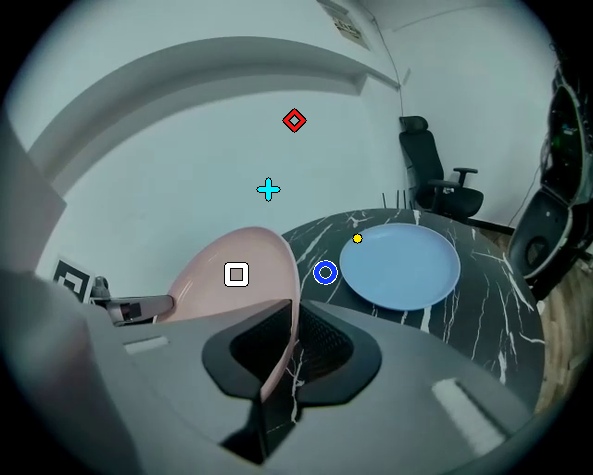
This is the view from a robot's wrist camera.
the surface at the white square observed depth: 17.6 centimetres
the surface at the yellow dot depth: 34.5 centimetres
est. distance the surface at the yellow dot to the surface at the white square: 29.2 centimetres
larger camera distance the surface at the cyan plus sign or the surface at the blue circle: The surface at the cyan plus sign
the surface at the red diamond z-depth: 51.7 centimetres
